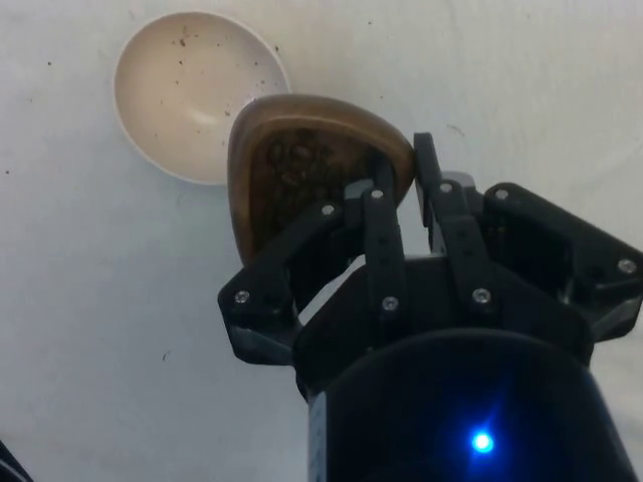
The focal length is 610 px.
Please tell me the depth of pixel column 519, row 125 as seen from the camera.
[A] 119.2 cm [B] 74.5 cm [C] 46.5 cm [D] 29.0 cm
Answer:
[C]
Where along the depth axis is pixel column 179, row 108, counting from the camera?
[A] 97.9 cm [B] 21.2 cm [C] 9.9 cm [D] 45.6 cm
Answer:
[D]
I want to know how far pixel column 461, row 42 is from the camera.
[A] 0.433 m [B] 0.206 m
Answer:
[A]
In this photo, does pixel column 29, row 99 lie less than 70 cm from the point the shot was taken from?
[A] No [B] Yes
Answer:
[B]
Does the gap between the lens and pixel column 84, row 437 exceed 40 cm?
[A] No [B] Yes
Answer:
[B]
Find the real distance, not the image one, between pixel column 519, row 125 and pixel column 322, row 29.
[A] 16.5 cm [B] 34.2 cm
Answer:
[A]
